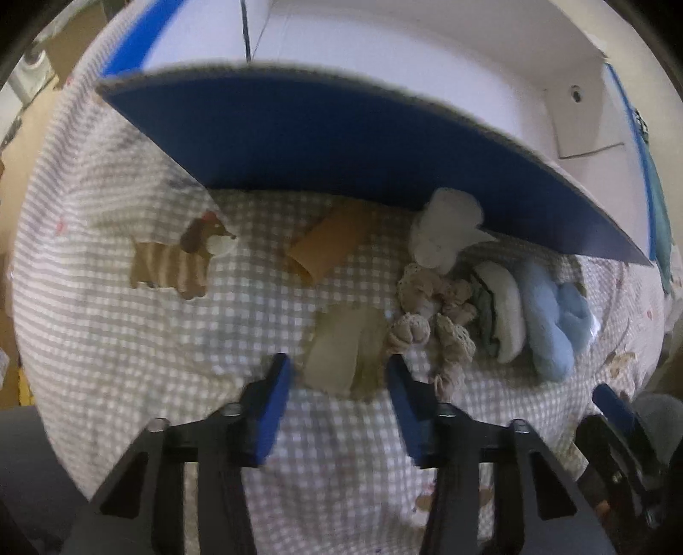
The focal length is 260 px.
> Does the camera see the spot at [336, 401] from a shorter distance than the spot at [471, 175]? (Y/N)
N.
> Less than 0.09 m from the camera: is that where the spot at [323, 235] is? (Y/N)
N.
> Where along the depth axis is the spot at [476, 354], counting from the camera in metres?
0.141
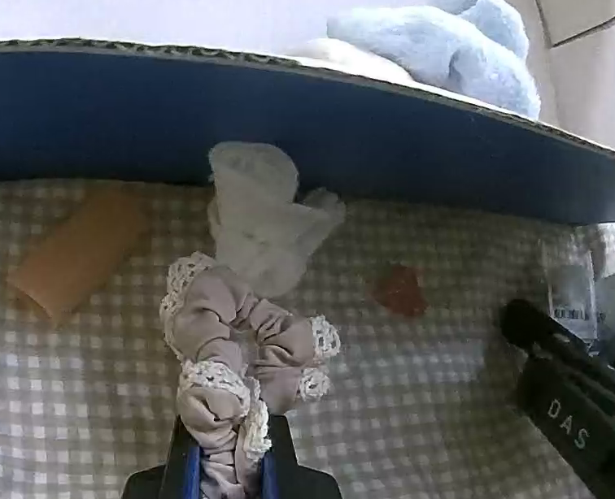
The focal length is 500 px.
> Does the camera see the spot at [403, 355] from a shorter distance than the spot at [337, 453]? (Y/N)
N.
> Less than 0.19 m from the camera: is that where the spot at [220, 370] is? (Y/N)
Y.
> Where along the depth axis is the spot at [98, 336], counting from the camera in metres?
0.146
